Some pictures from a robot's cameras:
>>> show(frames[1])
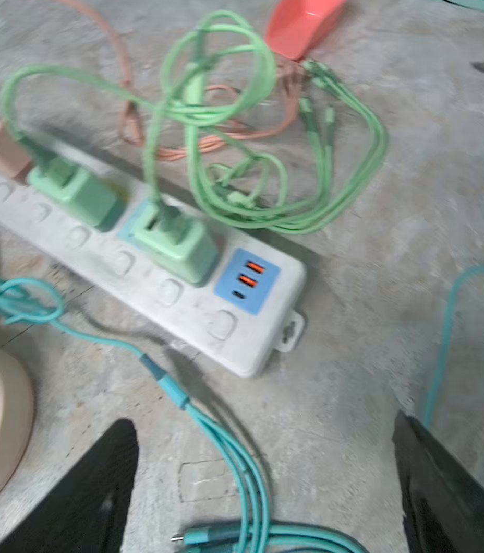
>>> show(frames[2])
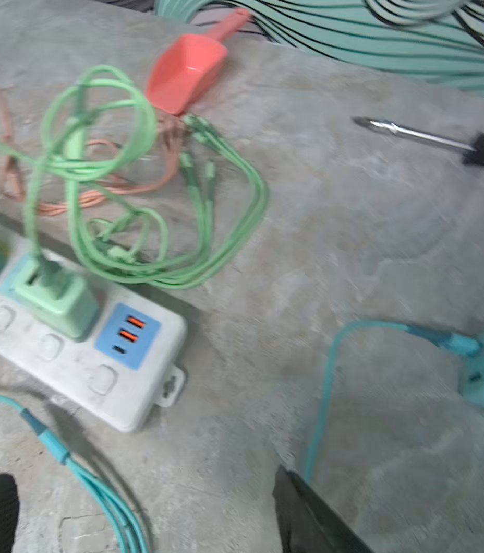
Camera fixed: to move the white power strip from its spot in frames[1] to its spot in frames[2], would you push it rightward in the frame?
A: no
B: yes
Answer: A
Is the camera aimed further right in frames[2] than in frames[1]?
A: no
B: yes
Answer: B
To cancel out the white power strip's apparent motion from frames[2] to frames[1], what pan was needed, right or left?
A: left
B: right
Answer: B
